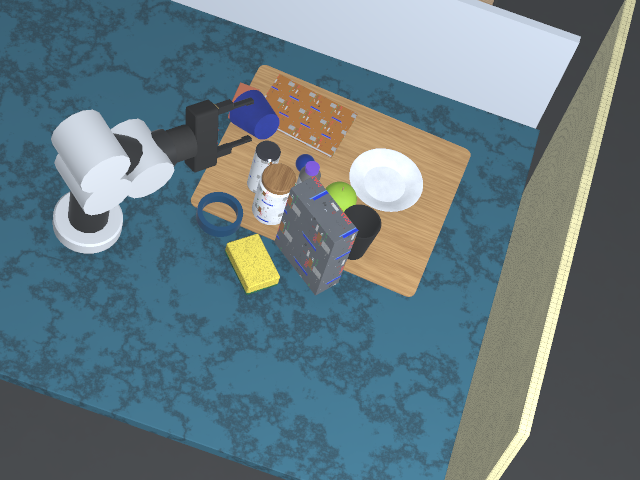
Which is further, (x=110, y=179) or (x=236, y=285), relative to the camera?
(x=236, y=285)

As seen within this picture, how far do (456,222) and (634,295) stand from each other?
1290 millimetres

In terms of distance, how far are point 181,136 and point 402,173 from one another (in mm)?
544

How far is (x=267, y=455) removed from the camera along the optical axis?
3.217 metres

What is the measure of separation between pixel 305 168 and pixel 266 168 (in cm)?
10.8

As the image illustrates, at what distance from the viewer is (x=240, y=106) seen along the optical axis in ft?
11.136

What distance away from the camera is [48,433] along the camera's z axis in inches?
163.97

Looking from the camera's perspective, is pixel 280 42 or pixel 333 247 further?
pixel 280 42

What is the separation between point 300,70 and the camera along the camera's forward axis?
372.1 centimetres

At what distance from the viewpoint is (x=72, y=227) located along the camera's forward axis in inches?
132.35

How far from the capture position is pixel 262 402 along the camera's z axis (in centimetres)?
327.4

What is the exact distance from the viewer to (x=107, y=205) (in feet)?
10.690

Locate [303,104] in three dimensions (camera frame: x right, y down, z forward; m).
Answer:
(-0.037, -0.301, 3.658)

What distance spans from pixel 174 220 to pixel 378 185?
45.9 cm

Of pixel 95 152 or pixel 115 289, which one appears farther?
pixel 115 289

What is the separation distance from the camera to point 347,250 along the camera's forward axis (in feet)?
10.897

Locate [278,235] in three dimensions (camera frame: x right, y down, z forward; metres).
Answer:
(-0.087, -0.009, 3.436)
